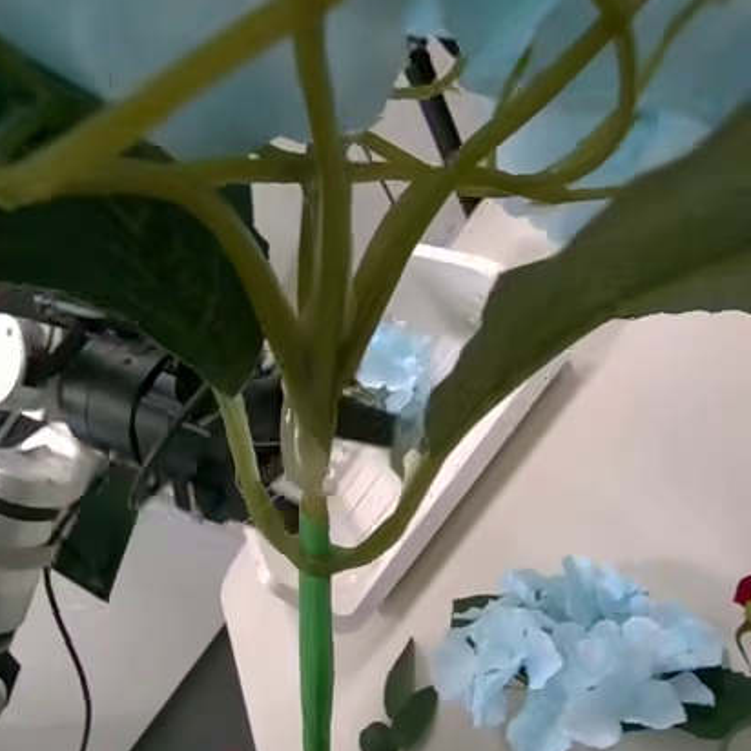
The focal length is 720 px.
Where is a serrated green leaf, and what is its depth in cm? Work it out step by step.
Pixel: (403, 678)
Endpoints: (396, 714), (404, 645)
Apparent span = sqrt((404 - 396)^2 + (714 - 645)^2) = 69 px
Actual span: about 6.1 cm
Depth = focal length * actual span / apparent span = 720 * 6.1 / 69 = 63.7 cm
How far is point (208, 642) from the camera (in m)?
2.792
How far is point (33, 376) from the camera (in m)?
0.487
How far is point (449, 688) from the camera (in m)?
0.444
